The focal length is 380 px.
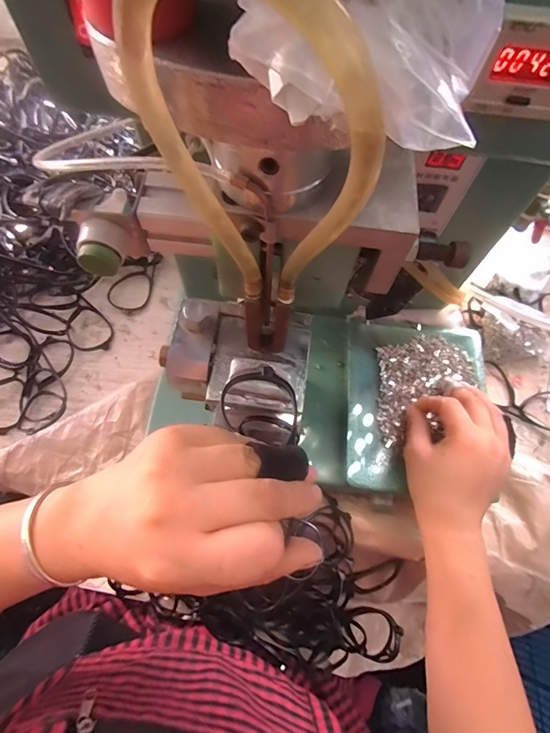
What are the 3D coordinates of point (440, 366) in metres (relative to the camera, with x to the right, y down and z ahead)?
(0.192, 0.000, 0.446)

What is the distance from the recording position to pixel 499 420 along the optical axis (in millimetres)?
370

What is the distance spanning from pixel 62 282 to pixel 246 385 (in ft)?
1.27

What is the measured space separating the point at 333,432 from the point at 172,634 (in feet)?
0.84

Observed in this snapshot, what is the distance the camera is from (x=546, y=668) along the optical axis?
886mm

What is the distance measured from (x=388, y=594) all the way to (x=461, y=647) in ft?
0.67

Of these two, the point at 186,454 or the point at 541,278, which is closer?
the point at 186,454

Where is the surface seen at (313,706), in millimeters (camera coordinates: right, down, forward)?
(33, 297, 334)

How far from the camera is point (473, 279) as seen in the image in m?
0.54

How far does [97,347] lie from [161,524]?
41.2 centimetres

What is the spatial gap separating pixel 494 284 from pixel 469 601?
0.46m

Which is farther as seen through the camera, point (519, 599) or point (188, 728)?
point (519, 599)

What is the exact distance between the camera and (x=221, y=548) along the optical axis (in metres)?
0.16

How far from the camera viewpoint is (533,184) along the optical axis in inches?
10.87

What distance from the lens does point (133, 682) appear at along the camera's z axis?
11.59 inches

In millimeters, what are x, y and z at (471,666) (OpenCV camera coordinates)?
(151, 230, 293)

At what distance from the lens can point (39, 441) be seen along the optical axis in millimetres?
439

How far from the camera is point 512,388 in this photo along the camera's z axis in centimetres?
53.9

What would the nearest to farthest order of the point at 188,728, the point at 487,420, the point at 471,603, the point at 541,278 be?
the point at 188,728 < the point at 471,603 < the point at 487,420 < the point at 541,278

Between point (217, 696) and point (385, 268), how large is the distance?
0.33 meters

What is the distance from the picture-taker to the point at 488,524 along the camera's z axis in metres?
0.43

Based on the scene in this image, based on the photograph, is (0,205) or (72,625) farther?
(0,205)

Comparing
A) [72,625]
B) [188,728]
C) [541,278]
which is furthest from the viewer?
[541,278]
